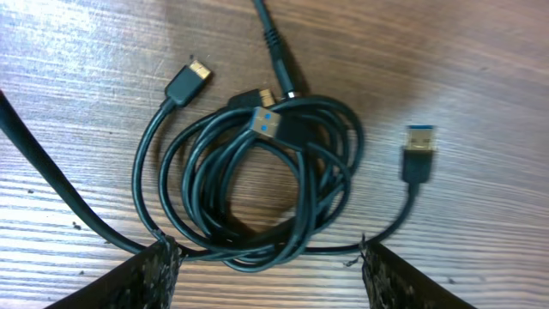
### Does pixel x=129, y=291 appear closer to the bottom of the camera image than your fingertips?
Yes.

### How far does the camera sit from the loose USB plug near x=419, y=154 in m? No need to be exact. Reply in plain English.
0.21 m, roughly.

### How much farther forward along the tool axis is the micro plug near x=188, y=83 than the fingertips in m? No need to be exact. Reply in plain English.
0.09 m along the approach axis.

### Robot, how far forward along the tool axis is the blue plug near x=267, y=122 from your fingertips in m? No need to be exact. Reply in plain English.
The blue plug near x=267, y=122: 0.06 m.

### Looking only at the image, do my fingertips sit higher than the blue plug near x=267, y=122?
No.

